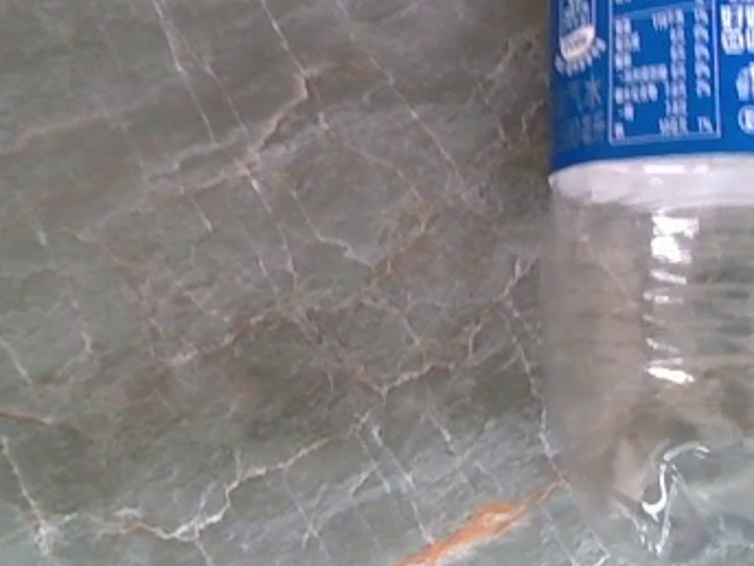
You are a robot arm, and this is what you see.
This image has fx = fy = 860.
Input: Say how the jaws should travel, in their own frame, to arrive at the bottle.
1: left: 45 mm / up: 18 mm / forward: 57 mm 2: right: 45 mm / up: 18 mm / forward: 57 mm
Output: 2
